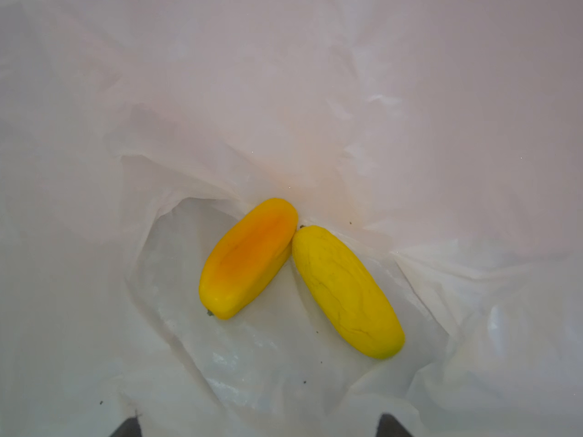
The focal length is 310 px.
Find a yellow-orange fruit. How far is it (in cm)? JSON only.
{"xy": [247, 259], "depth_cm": 25.2}
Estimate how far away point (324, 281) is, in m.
0.259
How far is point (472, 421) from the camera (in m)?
0.243
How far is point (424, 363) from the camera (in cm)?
26.3
